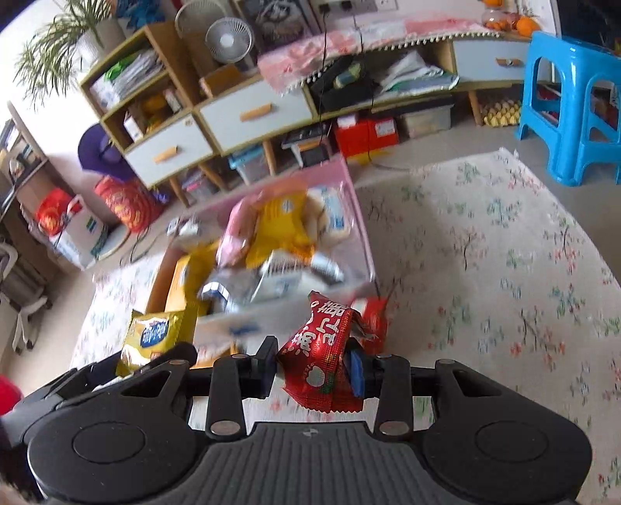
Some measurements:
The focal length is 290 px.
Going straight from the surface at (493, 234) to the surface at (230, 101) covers 36 in.
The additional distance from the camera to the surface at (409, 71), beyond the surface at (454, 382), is 28 in.
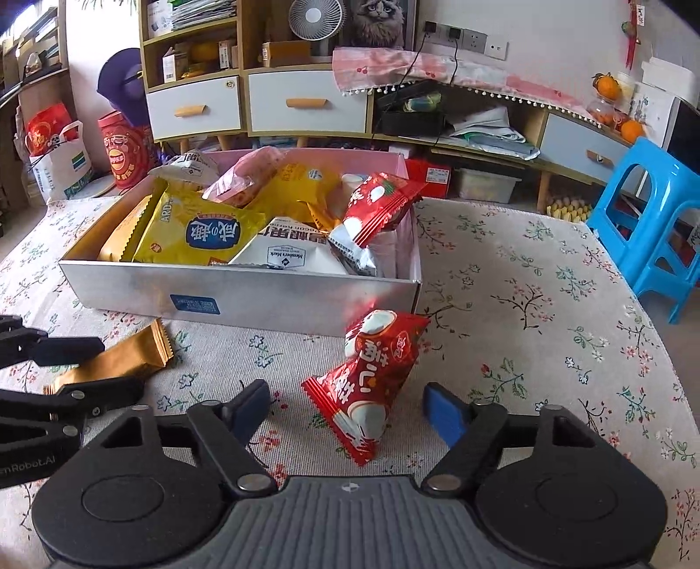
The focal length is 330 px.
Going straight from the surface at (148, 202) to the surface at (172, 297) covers 4 in.
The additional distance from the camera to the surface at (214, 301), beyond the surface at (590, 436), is 4 in.
